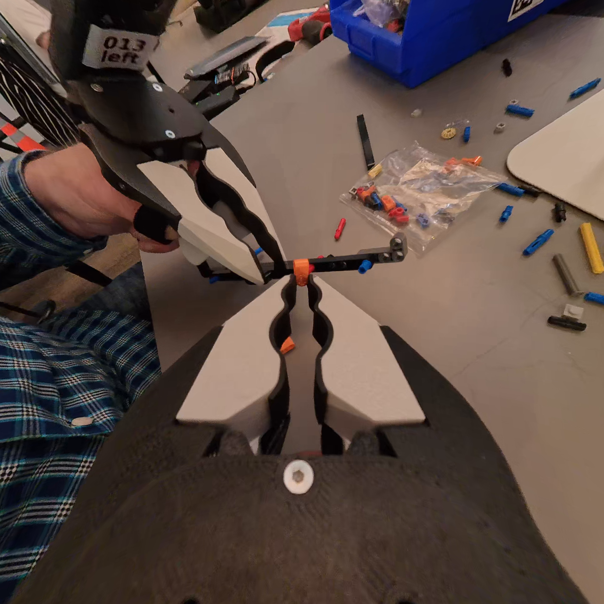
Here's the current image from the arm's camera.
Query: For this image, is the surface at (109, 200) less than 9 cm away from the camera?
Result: no
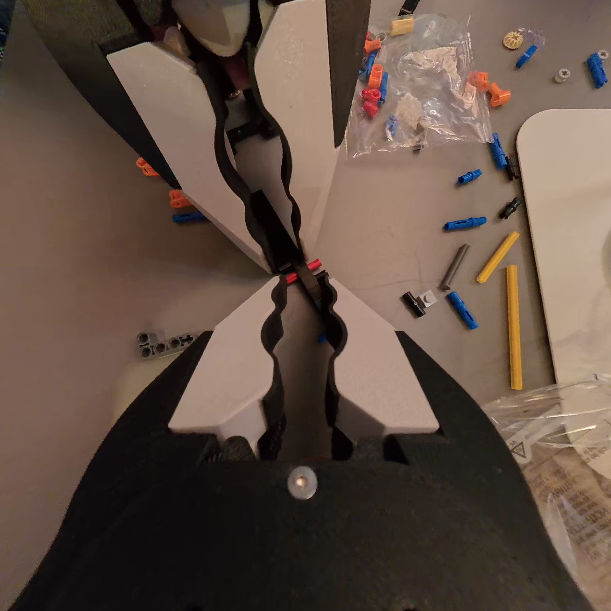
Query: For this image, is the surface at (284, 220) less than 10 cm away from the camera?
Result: no
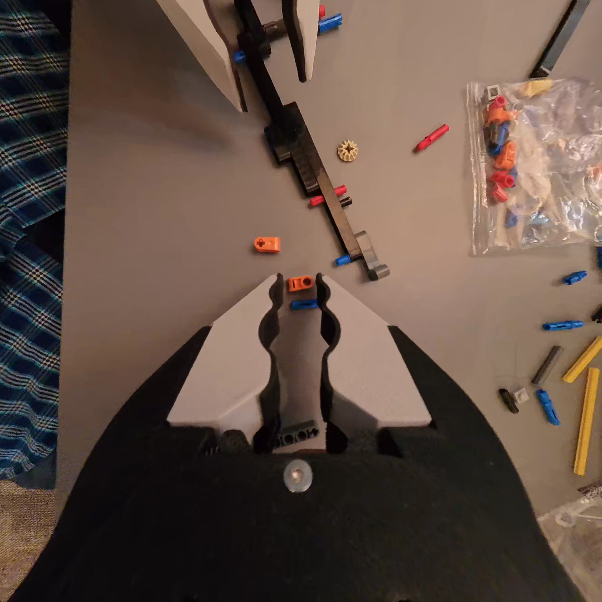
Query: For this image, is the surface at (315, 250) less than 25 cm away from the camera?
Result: yes
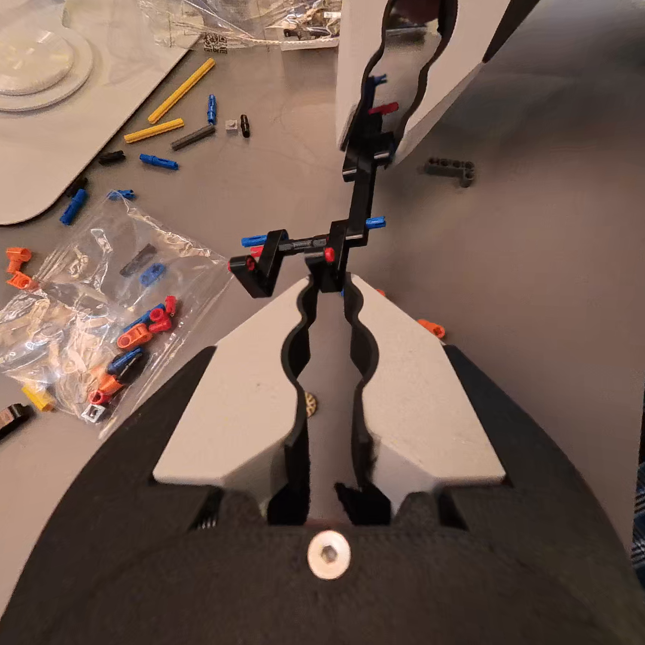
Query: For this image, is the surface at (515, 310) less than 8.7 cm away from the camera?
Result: no
